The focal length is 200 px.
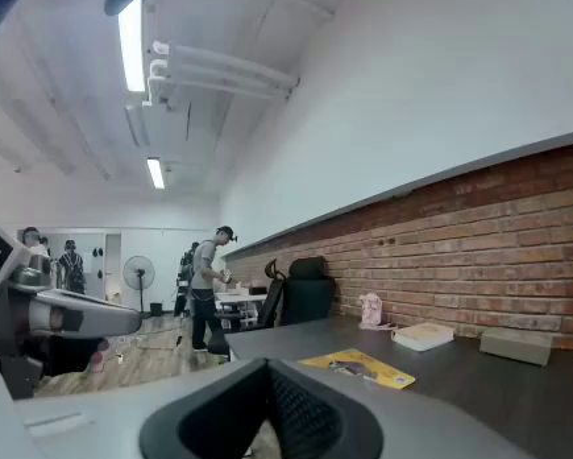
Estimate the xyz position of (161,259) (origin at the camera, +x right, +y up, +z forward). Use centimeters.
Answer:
(-291.4, -61.5, 407.7)

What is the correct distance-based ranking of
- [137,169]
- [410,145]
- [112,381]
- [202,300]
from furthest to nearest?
1. [137,169]
2. [202,300]
3. [112,381]
4. [410,145]

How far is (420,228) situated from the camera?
34.59 inches

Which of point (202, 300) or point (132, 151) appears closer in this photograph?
point (202, 300)

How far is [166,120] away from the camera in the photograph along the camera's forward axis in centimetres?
220.5

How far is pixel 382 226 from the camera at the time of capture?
1.077 metres

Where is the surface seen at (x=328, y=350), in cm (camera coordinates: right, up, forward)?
(16.8, -44.8, 65.7)

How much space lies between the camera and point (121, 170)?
3.489 metres

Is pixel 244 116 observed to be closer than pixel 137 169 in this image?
Yes

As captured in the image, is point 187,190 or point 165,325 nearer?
point 165,325

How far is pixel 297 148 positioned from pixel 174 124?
1.791 m

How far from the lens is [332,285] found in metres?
1.306

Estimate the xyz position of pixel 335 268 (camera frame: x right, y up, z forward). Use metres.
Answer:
(0.353, -0.272, 1.390)

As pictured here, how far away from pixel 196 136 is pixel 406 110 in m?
3.030

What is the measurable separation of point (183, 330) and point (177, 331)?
124 millimetres

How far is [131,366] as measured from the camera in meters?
1.550

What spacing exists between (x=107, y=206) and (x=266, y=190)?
14.060ft

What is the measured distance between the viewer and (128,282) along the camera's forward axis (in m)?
3.657

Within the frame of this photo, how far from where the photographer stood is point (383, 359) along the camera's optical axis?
541 millimetres

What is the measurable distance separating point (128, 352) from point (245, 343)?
2528 mm

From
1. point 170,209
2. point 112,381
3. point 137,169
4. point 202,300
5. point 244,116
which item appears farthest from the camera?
point 170,209

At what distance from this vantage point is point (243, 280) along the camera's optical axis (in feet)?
11.182

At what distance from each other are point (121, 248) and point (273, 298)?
14.128ft
